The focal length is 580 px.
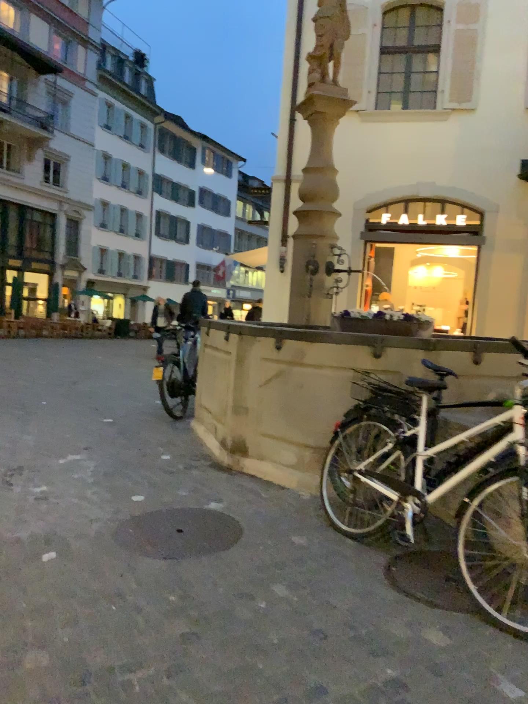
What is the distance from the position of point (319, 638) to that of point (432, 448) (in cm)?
114

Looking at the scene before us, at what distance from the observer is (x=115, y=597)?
251cm

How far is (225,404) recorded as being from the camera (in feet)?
14.9

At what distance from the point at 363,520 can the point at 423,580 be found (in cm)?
60

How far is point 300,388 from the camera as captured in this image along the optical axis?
410 cm

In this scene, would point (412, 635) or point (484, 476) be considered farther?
point (484, 476)

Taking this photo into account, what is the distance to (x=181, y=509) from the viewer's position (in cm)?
355

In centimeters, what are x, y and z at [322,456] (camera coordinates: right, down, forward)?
(40, 76, 395)

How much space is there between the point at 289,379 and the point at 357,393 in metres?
0.56

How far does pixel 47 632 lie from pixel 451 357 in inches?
113

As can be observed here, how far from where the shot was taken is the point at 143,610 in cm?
241

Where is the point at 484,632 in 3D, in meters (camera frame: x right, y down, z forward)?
(0.89, 1.15, 2.34)

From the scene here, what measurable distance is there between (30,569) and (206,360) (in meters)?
2.32

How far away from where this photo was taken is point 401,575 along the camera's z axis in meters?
2.78

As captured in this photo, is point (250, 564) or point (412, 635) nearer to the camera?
point (412, 635)

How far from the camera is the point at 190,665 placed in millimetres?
2072

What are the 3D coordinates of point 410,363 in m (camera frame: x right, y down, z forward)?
(0.98, 0.12, 3.88)

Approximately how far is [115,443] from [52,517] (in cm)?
162

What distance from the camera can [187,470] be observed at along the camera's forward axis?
4.33 meters

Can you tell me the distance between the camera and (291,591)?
103 inches
